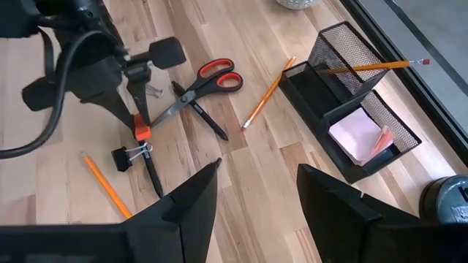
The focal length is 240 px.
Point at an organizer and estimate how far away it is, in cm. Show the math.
Pixel: (325, 95)
Edges: (313, 47), (393, 160)
Apparent span = sqrt((393 - 313)^2 + (160 - 47)^2) = 138 px
Actual span ≈ 20.9 cm
Depth = focal length * actual span / apparent span = 240 * 20.9 / 138 = 36.3 cm
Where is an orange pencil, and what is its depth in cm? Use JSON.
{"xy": [273, 87], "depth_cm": 41.1}
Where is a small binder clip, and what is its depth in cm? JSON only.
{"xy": [121, 153], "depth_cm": 34.1}
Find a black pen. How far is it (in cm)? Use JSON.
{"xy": [179, 90], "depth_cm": 39.6}
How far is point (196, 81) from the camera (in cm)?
39.7
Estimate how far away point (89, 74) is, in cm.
23.8
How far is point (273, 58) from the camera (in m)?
0.45
